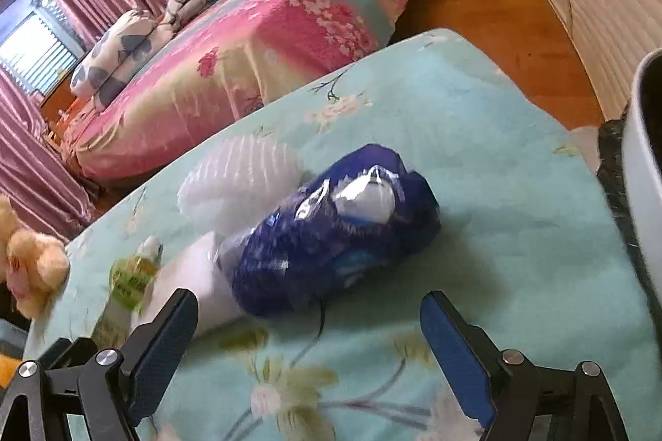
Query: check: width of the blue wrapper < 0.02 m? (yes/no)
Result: No
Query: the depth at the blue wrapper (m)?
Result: ~0.099 m
